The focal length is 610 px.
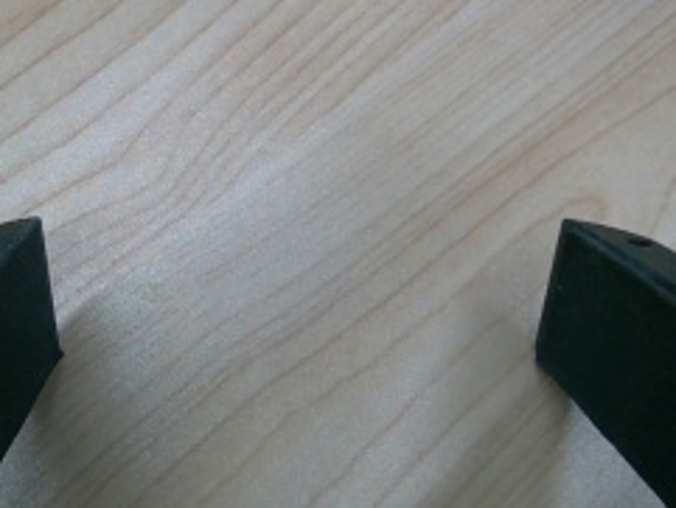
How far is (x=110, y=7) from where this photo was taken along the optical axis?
0.129 meters

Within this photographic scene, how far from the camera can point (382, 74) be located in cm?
13.0

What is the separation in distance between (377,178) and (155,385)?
0.056 m

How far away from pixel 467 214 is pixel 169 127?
6.0cm

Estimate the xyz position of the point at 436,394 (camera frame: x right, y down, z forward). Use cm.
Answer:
(1.6, 2.3, 10.3)

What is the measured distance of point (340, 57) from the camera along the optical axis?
130mm

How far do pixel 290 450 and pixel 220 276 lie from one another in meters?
0.032

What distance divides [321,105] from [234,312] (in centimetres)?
4.7

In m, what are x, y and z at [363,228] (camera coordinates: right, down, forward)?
(0.004, -0.005, 0.114)

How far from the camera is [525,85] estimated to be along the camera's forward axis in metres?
0.133

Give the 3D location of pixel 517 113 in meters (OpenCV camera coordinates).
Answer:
(0.036, -0.028, 0.129)

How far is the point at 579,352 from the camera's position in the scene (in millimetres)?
92

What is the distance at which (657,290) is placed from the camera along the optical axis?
0.078 meters

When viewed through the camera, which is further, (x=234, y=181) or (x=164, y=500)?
(x=234, y=181)

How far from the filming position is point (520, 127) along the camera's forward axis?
0.420ft

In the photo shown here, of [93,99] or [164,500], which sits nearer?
[164,500]

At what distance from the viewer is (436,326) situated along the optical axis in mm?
108

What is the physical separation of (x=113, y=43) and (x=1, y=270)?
0.228 feet

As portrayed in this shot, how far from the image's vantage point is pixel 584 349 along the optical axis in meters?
0.090

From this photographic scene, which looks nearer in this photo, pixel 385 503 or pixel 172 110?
pixel 385 503

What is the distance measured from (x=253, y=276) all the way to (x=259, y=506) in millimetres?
39
